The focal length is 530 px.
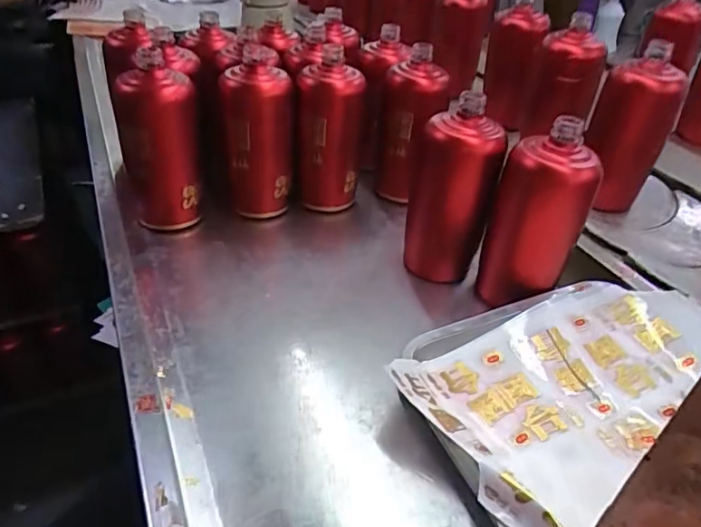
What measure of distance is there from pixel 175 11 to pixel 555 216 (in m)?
1.304

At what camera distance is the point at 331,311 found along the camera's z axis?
1.706ft

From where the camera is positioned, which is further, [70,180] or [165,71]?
[70,180]

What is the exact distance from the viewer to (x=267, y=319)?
20.08 inches

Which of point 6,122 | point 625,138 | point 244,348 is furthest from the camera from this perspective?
point 6,122

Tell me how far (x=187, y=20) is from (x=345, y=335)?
1268 mm

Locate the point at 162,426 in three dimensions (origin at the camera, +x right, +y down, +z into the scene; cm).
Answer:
(-14.4, 12.5, 41.0)

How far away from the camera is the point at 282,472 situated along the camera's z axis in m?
0.385

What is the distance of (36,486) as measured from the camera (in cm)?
108.9

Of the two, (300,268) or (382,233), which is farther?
(382,233)

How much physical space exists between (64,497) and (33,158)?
2.297 ft

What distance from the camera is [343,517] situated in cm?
36.2

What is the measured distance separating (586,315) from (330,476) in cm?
28.9

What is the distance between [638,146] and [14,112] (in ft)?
4.402

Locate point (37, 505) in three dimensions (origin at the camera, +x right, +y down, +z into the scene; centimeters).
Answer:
(-62.8, 48.5, 108.0)

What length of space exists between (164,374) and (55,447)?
0.860 meters

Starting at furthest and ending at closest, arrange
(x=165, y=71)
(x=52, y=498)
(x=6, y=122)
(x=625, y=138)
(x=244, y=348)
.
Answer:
1. (x=6, y=122)
2. (x=52, y=498)
3. (x=625, y=138)
4. (x=165, y=71)
5. (x=244, y=348)

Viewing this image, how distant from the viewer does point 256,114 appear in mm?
595

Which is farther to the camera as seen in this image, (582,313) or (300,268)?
(300,268)

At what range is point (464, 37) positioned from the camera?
956 millimetres

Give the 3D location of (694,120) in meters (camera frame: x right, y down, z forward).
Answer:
(0.569, -0.237, 0.878)

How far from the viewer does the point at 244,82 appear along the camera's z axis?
1.858ft

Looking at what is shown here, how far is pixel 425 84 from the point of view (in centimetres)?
65.5
